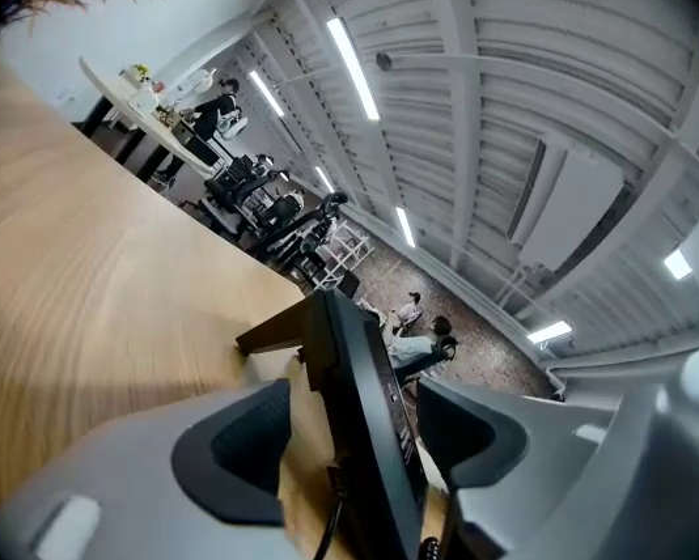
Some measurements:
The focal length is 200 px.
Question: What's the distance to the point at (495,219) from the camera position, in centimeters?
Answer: ~236.2 cm

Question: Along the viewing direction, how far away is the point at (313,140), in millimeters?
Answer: ~4838 mm

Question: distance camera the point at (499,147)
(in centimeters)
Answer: ~153.2 cm

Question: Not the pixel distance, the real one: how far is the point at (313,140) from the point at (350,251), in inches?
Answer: ~131.5 in

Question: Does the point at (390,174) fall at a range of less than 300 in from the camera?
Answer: Yes

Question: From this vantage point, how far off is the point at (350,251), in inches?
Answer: ~198.1 in

